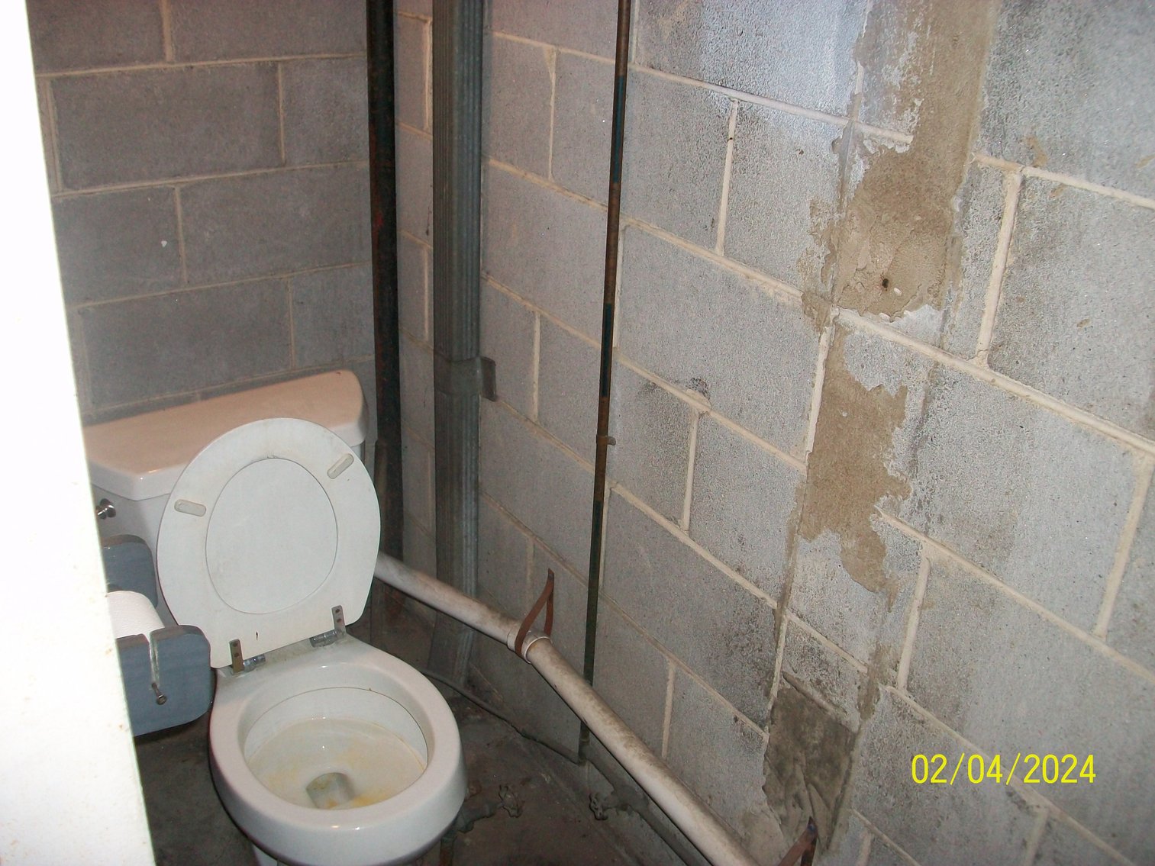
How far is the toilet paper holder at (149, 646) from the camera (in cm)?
101.8
